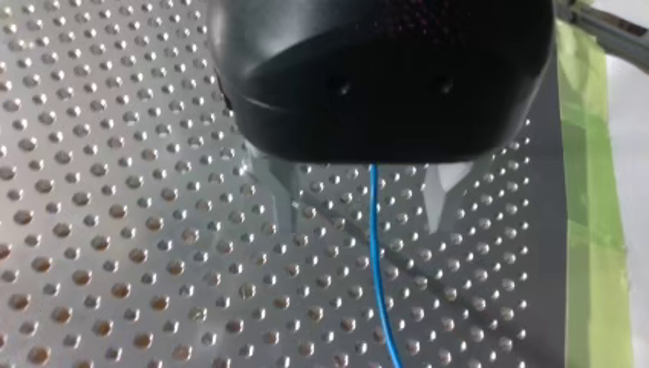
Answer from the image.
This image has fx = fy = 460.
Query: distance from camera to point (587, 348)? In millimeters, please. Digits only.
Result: 302
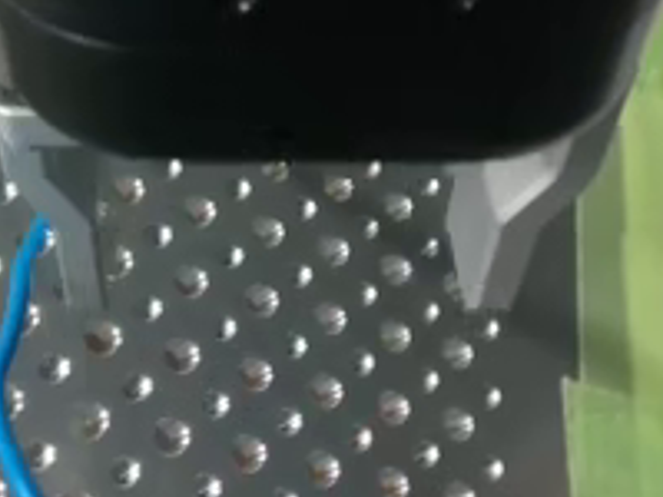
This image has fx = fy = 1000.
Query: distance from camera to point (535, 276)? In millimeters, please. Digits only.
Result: 307
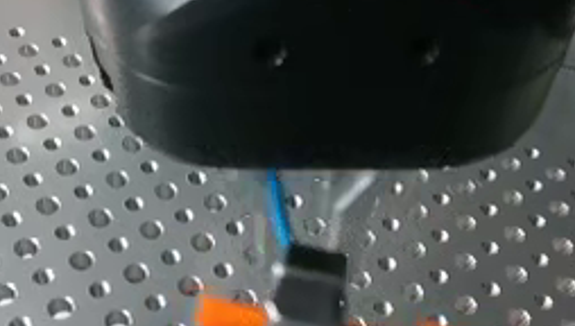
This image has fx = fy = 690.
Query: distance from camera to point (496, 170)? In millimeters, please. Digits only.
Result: 305
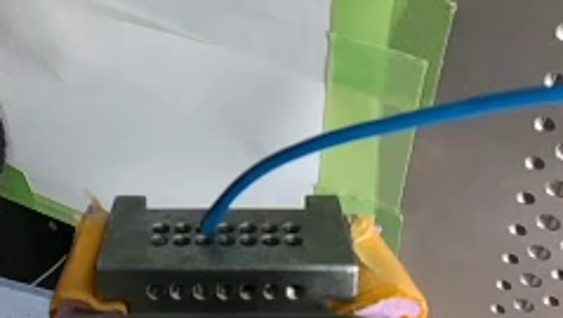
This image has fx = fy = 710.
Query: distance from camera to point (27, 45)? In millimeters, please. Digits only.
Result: 410
